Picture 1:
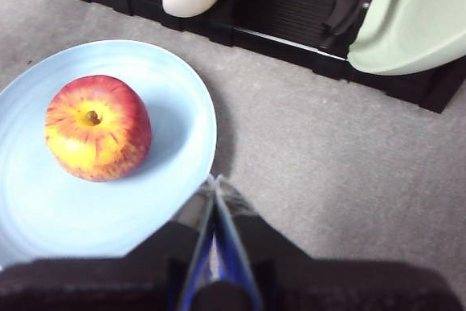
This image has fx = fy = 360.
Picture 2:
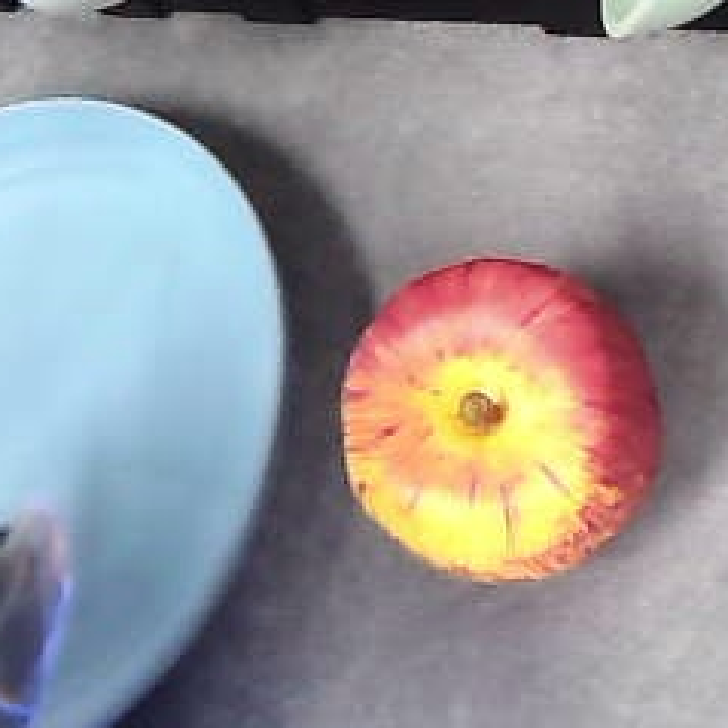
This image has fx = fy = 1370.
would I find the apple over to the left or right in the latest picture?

right

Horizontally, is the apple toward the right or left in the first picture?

left

